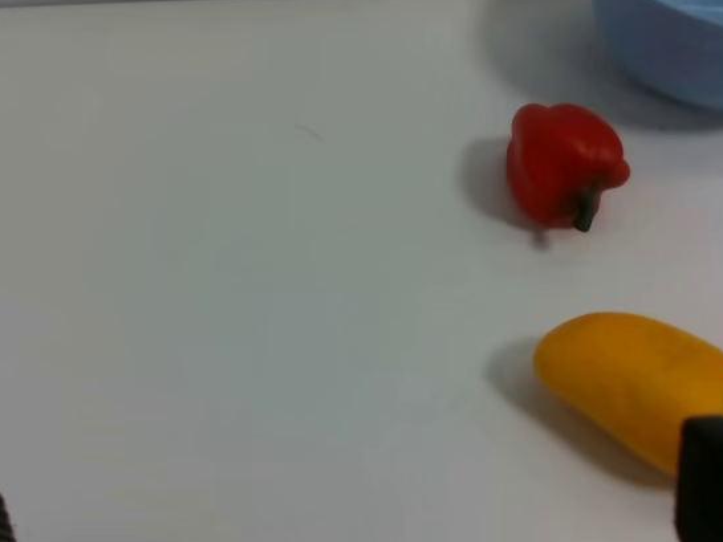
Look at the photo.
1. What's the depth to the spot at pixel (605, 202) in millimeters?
Roughly 520mm.
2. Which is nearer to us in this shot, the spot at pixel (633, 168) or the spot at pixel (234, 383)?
The spot at pixel (234, 383).
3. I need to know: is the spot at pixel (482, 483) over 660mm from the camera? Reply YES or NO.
NO.
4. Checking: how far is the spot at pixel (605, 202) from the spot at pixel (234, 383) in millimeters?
Roughly 263mm.
